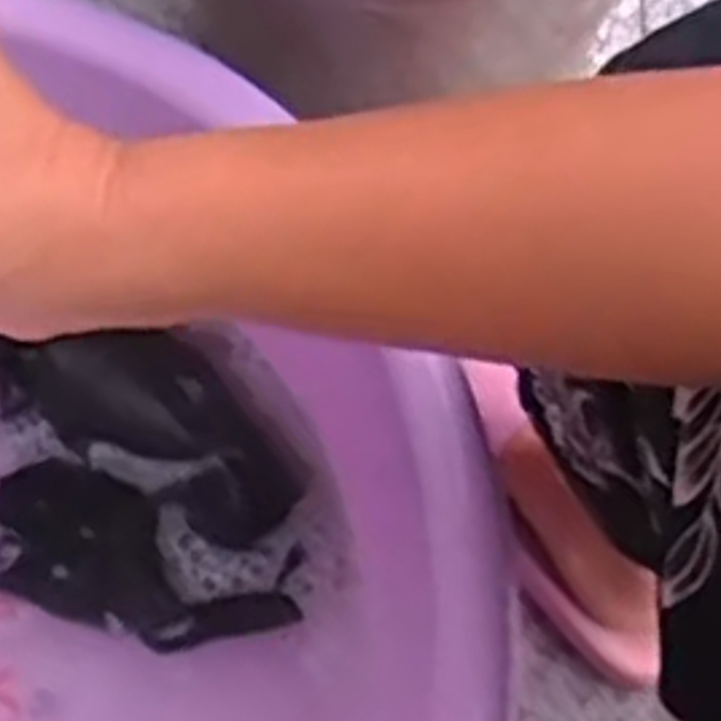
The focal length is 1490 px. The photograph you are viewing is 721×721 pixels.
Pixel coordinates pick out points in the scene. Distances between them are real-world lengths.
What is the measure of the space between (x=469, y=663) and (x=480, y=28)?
282mm

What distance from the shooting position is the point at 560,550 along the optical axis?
2.379 ft

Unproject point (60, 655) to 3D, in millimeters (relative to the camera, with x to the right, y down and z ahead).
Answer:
(-143, 139, 734)

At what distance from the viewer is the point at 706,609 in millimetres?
423

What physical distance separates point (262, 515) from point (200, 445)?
0.044 metres

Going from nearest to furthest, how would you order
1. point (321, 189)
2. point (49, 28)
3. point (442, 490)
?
point (321, 189) → point (442, 490) → point (49, 28)

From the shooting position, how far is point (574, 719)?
74.9cm

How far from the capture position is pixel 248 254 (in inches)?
12.32

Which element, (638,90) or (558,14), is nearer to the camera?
(638,90)

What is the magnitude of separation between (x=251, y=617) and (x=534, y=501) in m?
0.142

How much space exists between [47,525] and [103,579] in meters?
0.038

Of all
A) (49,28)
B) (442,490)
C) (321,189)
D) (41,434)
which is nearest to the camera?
(321,189)

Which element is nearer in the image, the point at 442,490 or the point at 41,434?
the point at 442,490

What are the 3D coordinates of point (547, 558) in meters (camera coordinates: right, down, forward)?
(0.090, 0.094, 0.735)

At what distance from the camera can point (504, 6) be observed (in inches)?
26.20

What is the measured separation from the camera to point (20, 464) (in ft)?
2.403

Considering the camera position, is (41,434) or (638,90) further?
(41,434)

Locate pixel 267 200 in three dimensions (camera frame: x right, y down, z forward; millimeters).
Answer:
(-19, -33, 310)

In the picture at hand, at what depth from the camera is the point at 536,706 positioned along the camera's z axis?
75.3 cm

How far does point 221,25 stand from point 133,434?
0.673 feet

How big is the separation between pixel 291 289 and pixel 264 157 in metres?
0.029

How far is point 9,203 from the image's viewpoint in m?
0.307

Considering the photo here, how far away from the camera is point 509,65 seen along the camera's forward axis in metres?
0.705
